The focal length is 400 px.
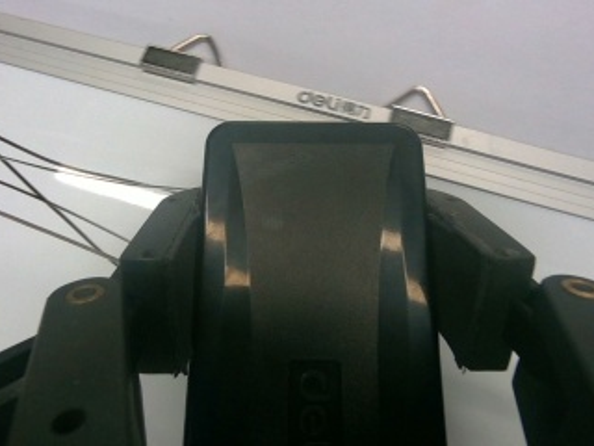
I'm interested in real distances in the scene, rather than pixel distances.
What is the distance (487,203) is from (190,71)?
9.7cm

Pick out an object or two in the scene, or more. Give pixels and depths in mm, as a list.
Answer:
- eraser [314, 231]: 82 mm
- scribbled lines [17, 186]: 117 mm

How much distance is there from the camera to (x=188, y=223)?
8.0 cm

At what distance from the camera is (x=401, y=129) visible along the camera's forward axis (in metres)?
0.091

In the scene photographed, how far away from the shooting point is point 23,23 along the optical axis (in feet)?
0.421

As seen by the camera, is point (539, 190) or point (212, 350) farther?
point (539, 190)

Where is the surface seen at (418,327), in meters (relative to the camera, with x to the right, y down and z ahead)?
(0.023, 0.020, 0.078)

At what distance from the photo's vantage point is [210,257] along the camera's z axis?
82mm

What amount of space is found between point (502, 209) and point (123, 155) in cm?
11.3

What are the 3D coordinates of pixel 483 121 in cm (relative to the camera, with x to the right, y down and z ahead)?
(6.2, -3.4, 13.6)

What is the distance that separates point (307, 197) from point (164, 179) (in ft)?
0.178

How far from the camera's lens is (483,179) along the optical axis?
119 millimetres

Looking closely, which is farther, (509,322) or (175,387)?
(175,387)

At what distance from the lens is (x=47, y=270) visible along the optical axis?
0.111 metres

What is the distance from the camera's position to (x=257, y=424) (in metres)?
0.072

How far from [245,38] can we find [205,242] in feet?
0.305

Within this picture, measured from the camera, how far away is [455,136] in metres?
0.119

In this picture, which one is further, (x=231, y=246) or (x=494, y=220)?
(x=494, y=220)
